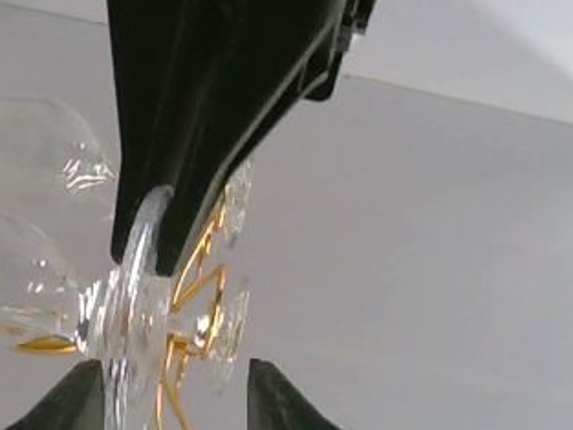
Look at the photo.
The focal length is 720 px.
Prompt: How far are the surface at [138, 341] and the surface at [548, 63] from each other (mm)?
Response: ~905 mm

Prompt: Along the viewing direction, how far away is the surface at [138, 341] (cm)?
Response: ~16.2 cm

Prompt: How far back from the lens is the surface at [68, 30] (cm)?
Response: ~93.4 cm

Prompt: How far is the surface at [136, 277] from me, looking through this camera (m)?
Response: ~0.165 m

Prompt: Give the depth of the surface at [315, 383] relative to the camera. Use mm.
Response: ~809 mm

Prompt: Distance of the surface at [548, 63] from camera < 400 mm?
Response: No

